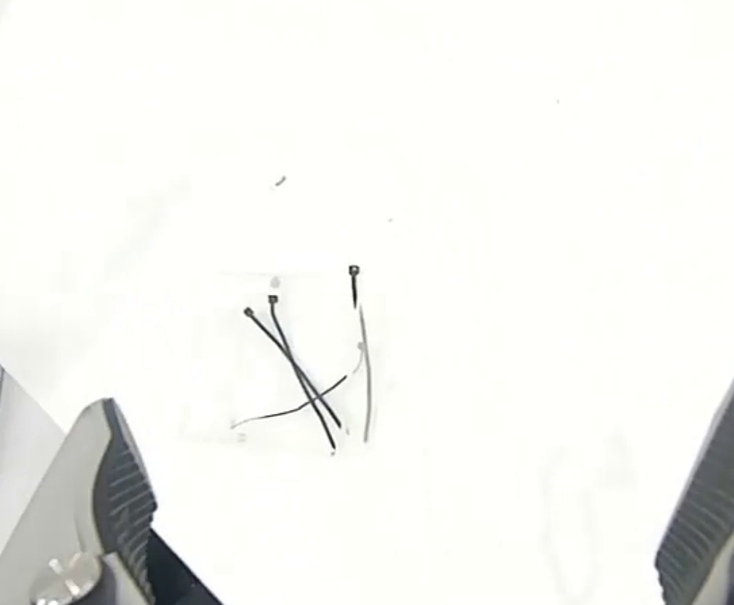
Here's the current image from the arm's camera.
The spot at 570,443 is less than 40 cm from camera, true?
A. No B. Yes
B.
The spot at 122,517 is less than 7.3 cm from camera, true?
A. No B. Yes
A.
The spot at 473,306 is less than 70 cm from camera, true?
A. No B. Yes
B.
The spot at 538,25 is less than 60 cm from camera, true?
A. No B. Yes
B.
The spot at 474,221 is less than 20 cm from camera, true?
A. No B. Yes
A.
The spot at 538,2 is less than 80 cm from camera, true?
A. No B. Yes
B.
